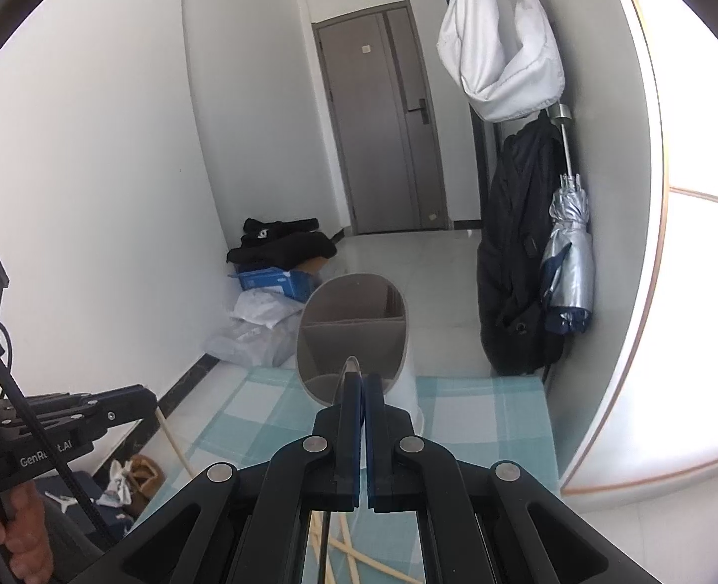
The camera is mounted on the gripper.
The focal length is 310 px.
**is the camera less than 0.7m away from the holder at (349, 334)**
Yep

**Need the farther of the spot at pixel (109, 263) and the spot at pixel (278, 225) from the camera.**
The spot at pixel (278, 225)

**What's the 3D distance the spot at pixel (109, 263) to the holder at (349, 334)? In m, please.**
Around 0.99m

**Tell me how far it is between the spot at pixel (300, 342) and the spot at pixel (278, 225). In m, please.**
Around 1.26m

**Are the camera and the spot at pixel (375, 194) separated by more than 1.7m?**
Yep

**Of the spot at pixel (200, 86) and the spot at pixel (300, 342), which is a longer way from the camera?**
The spot at pixel (200, 86)

